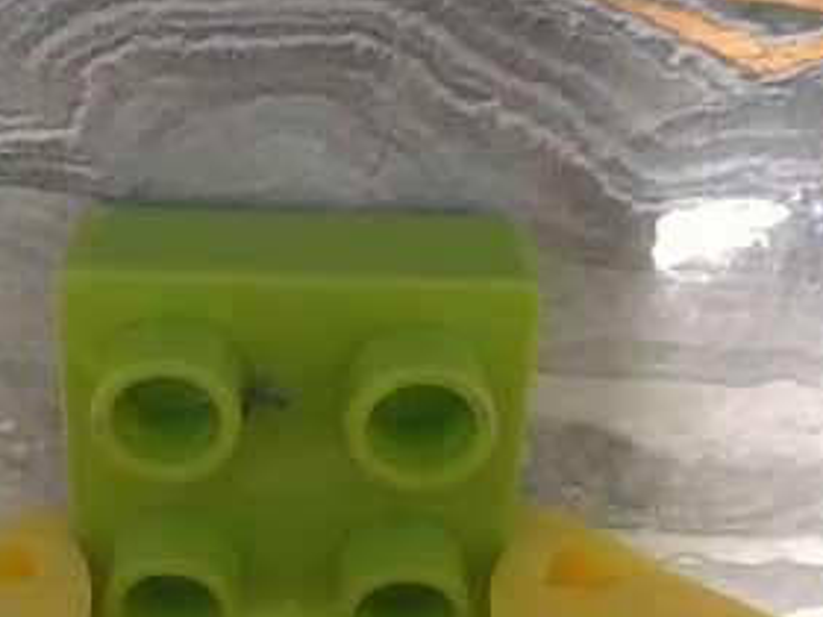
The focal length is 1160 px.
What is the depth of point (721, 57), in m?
0.078
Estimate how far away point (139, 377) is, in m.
0.075
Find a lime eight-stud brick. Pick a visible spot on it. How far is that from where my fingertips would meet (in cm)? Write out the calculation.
Where the fingertips would meet: at (286, 588), depth ≈ 9.3 cm
Lime eight-stud brick: at (298, 389), depth ≈ 7.9 cm
Ahead = object depth - fingertip depth = 7.9 - 9.3 = -1.4 cm
Right of the fingertips ≈ 0.1 cm
Down from the fingertips ≈ -1.9 cm
Total distance = √(ahead² + right² + down²) = √((-1.4)² + 0.1² + (-1.9)²) = 2.4 cm
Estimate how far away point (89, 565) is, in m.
0.084
